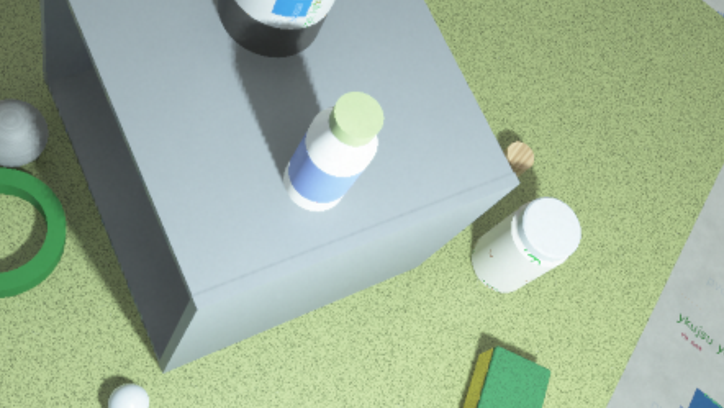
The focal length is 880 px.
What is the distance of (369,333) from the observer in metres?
0.820

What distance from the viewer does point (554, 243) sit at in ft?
2.545

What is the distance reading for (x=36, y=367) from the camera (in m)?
0.729

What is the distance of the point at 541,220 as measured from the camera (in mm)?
780

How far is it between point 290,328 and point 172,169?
0.262m

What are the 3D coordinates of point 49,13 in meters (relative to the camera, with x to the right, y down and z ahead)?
(-0.245, -0.150, 0.706)

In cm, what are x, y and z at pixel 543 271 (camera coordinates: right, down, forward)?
(16.6, 6.1, 80.3)

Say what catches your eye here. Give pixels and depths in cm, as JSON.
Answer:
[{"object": "ball", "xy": [128, 403], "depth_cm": 71.0}, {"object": "cylinder", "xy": [520, 158], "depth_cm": 89.7}, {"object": "jar", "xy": [526, 244], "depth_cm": 77.7}]

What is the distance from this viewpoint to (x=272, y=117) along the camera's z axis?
617 mm

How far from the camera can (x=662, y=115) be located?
1.018 m

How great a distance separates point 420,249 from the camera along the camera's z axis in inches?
29.66

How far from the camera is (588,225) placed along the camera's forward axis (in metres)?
0.933
